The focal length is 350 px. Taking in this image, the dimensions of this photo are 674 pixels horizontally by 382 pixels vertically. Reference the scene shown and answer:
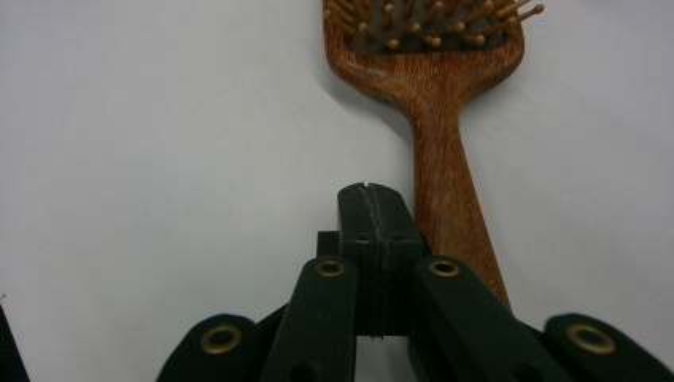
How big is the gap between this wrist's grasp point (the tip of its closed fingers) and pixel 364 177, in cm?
2.7

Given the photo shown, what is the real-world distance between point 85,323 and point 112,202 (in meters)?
0.045

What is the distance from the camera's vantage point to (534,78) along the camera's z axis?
15.2 cm

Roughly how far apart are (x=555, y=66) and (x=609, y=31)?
36mm

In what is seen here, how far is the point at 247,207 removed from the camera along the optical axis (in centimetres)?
13.4

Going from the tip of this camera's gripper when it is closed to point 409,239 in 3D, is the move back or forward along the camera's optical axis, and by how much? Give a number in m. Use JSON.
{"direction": "back", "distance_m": 0.034}

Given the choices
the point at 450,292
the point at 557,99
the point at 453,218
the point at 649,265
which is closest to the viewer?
the point at 450,292

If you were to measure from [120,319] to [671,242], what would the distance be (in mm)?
196

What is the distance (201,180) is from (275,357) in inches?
4.11

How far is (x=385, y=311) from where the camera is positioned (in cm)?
7.9

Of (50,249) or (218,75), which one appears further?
(218,75)

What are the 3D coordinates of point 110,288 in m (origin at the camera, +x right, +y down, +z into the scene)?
(-0.082, 0.036, 0.124)

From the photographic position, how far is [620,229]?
124 mm

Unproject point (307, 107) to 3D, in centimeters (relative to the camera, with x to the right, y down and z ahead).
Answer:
(-1.3, -3.6, 15.1)

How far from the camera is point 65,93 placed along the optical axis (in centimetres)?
15.9

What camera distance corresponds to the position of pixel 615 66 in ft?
0.502

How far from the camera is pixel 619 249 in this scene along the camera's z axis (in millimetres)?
122

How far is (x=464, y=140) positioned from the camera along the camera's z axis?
0.141m

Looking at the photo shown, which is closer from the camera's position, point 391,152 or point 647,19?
point 391,152

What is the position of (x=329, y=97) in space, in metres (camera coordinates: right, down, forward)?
(-0.003, -0.041, 0.153)

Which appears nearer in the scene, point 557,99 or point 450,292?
point 450,292

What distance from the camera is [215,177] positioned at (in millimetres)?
139

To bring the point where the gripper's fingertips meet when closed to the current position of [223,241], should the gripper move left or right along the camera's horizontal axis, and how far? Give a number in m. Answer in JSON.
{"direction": "left", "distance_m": 0.051}

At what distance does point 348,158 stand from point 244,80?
0.063 metres

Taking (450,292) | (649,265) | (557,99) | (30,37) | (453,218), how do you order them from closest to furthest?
(450,292) < (453,218) < (649,265) < (557,99) < (30,37)

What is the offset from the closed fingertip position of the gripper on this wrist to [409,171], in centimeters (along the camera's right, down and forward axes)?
(2.0, -1.4, 2.6)

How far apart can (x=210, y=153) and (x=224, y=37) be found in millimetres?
65
